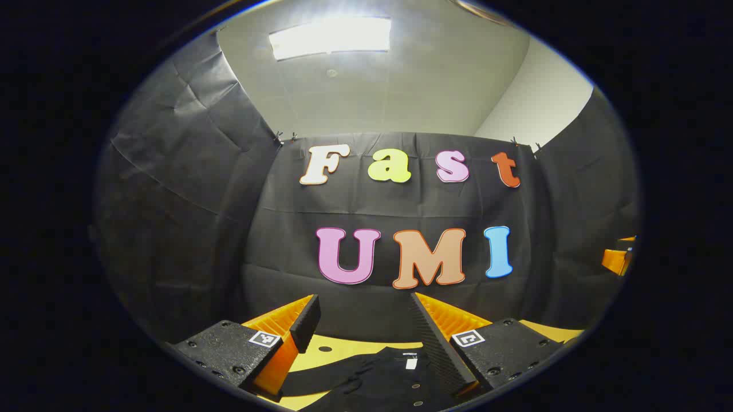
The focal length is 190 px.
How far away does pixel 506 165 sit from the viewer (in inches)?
29.44

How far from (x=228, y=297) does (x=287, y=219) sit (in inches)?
22.45

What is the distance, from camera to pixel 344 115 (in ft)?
6.931

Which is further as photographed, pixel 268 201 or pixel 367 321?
pixel 268 201

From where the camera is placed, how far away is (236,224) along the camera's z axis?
72.5 cm

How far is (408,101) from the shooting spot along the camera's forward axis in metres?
1.875

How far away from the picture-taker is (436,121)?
6.974 ft

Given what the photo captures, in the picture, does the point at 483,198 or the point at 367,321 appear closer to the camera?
the point at 367,321

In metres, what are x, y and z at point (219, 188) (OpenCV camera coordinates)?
(-0.656, -0.099, 0.609)

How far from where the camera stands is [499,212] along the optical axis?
705 mm

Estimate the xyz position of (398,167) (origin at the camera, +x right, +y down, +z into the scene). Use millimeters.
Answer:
(165, -239, 901)

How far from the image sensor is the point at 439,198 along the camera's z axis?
79.7 cm

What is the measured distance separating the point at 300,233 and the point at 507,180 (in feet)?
3.604

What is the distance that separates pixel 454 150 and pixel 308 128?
2097 mm

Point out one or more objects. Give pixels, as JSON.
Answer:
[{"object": "ceiling light", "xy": [330, 37]}, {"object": "dark garment", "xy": [381, 380]}, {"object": "small white tag", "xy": [410, 363]}, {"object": "yellow table", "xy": [344, 347]}]

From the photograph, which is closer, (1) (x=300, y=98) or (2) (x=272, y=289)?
(2) (x=272, y=289)

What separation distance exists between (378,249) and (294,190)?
582 millimetres

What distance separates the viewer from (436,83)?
60.89 inches
